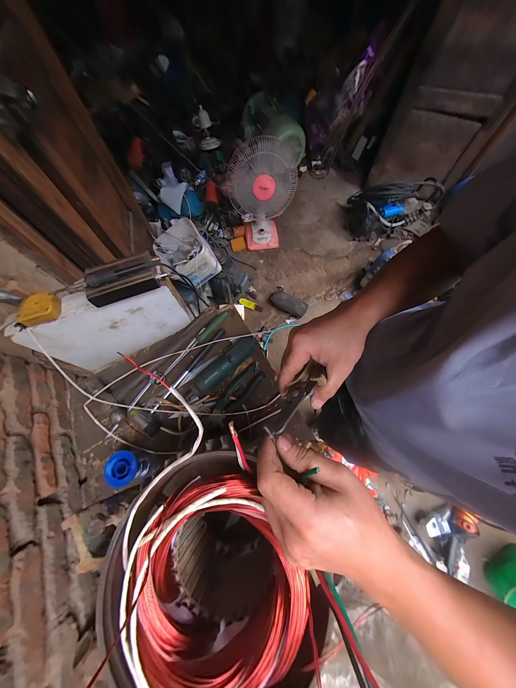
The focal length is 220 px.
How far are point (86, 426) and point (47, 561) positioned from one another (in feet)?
1.04

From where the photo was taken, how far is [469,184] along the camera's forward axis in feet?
0.94

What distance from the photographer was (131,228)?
42.50 inches

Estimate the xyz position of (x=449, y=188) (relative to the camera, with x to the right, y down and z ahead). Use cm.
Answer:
(131.3, -106.3, 151.1)

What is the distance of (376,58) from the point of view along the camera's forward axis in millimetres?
1186

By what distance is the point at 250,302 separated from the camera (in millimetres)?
1468

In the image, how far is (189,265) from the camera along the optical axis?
998 mm

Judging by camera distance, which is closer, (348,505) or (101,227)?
(348,505)

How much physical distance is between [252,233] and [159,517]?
1724 mm

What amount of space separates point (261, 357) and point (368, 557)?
1.349ft

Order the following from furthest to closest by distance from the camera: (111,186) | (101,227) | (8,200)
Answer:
(111,186)
(101,227)
(8,200)

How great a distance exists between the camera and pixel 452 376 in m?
0.20

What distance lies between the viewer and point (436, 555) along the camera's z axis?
3.477 feet

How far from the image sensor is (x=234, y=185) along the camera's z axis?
1.32 m

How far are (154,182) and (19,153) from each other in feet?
4.11

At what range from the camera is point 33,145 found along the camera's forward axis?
55.2 centimetres

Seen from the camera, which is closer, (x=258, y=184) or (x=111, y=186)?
(x=111, y=186)

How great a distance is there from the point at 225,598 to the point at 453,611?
241mm

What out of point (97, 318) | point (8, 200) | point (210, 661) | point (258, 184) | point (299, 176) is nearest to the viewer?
point (210, 661)

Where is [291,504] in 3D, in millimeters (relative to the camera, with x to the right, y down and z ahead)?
(25, 120, 166)

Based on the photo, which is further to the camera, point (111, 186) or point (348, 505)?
point (111, 186)

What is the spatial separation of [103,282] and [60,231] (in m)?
0.43

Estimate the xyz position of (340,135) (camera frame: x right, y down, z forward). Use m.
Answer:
(0.608, -1.532, 1.621)
